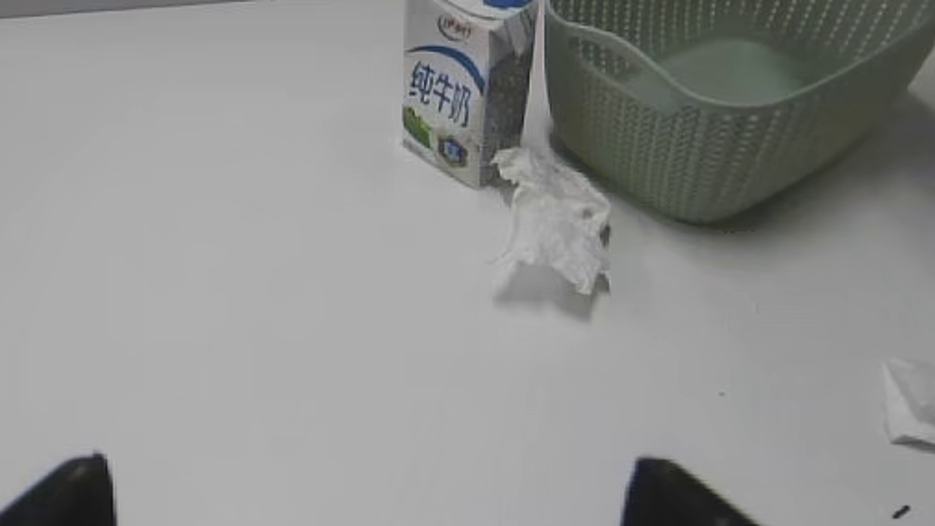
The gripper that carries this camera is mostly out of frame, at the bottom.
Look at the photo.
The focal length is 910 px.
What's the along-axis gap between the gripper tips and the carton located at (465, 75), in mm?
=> 401 millimeters more.
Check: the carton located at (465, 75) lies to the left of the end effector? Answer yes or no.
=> No.
